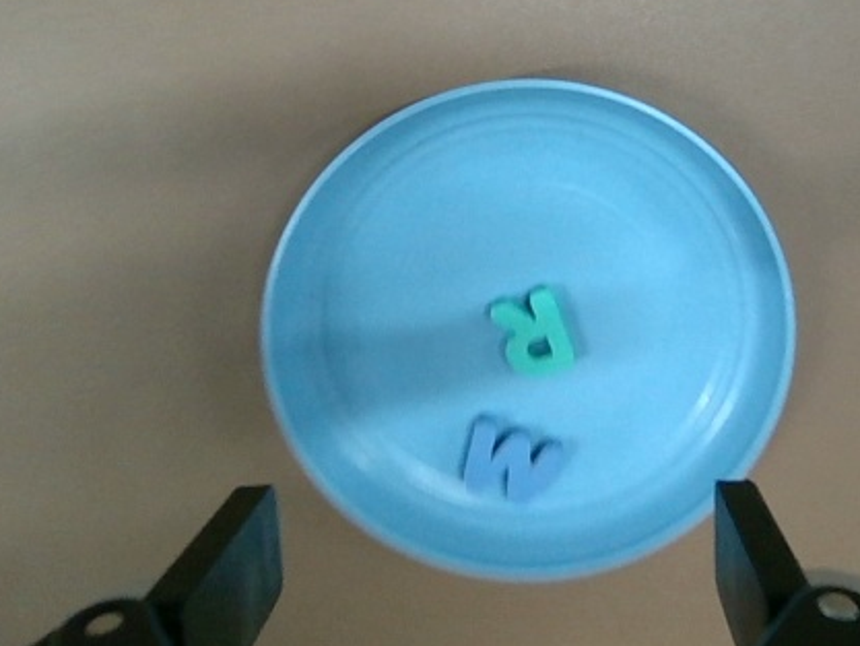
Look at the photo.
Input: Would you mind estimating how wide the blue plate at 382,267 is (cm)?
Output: 19.9 centimetres.
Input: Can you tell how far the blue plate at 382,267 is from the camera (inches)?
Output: 12.1 inches.
